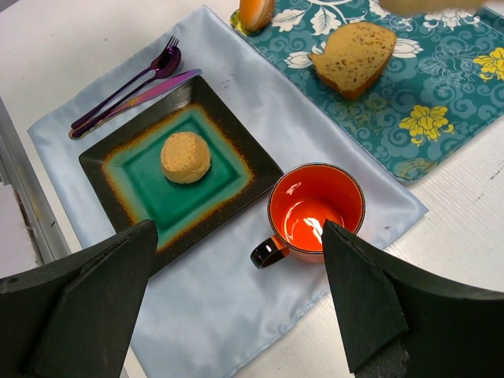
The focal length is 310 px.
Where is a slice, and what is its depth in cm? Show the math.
Location: (354, 59)
Edge pixels: (325, 83), (384, 28)
Size in the image = sqrt((384 - 325)**2 + (83 - 28)**2) = 81 px
Real size ~ 11.0 cm
Distance = focal length * real size / size in the image = 310 * 11.0 / 81 = 42.1 cm
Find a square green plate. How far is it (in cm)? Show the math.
Location: (121, 165)
Edge pixels: (110, 219), (240, 123)
Size in the image = sqrt((240 - 110)**2 + (219 - 123)**2) = 162 px
Real size ~ 21.0 cm
Distance = focal length * real size / size in the image = 310 * 21.0 / 162 = 40.2 cm
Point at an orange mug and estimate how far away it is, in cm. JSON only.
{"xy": [316, 192], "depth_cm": 34.7}
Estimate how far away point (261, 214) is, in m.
0.375
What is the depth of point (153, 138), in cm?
43.2
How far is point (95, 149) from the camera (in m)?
0.426
